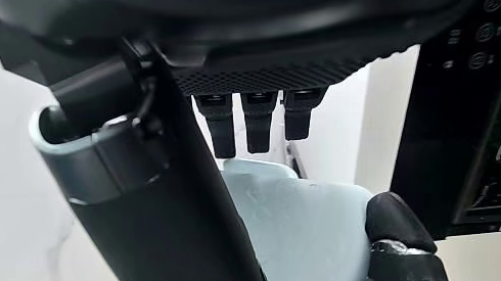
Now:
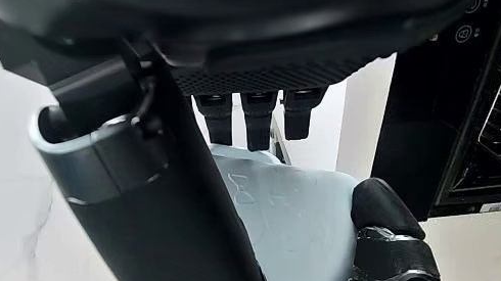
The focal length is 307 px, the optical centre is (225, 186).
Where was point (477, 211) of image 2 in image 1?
[497, 229]
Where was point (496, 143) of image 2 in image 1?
out of view
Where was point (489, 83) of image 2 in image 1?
out of view
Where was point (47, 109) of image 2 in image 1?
on the gripper
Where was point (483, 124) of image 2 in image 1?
out of view
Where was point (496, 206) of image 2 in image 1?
out of view
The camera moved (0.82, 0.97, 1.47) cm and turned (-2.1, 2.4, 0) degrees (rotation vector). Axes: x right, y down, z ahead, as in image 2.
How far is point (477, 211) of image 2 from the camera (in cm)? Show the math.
In image 1: (497, 229)
Lens distortion: small
With the camera's turn undone = (497, 229) rotated by (2.1, -2.4, 0) degrees = (474, 216)
Parallax in y = 216 - 211 = 5 px, too small to triangulate
Estimated depth: about 43.7 cm
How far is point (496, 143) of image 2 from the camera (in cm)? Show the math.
In image 1: out of view, so can't triangulate
Estimated depth: about 38.6 cm
